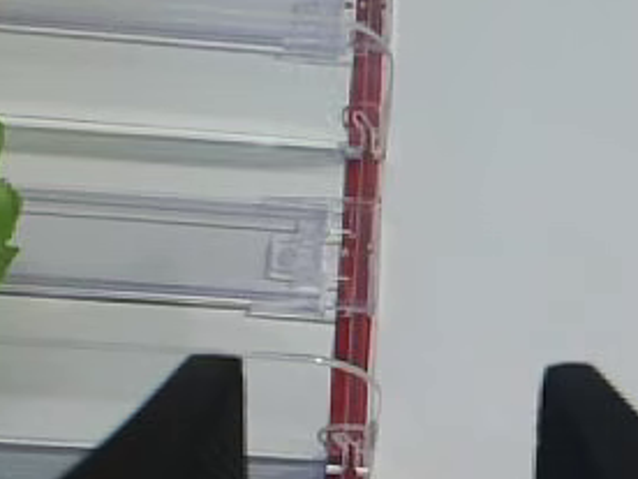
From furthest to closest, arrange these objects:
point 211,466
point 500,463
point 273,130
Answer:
point 273,130
point 500,463
point 211,466

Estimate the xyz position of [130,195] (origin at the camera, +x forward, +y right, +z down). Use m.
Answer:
(0.349, -0.057, -0.014)

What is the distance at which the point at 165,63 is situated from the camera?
37.8 centimetres

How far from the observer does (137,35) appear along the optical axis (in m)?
0.385

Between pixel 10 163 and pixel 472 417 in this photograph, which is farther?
pixel 10 163

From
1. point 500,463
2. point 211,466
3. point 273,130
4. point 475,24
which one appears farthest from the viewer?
point 475,24

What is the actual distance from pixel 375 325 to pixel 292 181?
5.7 centimetres

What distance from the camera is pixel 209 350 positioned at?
319mm

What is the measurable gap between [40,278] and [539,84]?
6.85 inches

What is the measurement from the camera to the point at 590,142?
0.366m

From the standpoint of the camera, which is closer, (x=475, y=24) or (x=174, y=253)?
(x=174, y=253)

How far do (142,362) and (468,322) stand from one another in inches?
3.64

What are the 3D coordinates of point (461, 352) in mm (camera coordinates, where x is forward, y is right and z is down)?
(321, 41, 32)

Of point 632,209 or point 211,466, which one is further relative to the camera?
point 632,209

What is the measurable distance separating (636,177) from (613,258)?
3.4 centimetres

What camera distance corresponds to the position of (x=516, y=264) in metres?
0.338

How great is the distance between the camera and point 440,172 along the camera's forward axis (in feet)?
1.169

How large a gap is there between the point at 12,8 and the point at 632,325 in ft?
0.754

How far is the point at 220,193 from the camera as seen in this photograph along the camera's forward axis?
13.76 inches

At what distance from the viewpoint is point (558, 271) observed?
0.337 m

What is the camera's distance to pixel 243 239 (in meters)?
0.340

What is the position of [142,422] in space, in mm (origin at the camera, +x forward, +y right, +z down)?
(102, -15, 16)

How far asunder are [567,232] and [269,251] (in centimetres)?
9.2
